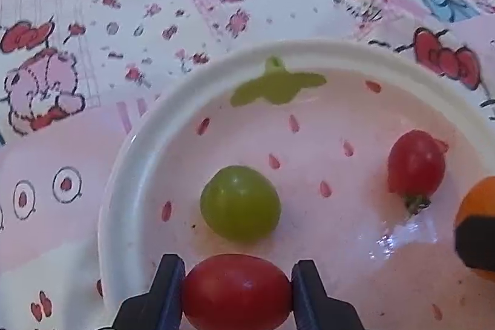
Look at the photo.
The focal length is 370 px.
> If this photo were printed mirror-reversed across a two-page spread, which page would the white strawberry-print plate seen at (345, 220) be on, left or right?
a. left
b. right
a
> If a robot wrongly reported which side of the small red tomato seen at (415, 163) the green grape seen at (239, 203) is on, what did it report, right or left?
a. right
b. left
a
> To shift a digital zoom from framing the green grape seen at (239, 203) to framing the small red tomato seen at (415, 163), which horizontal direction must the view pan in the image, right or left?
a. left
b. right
b
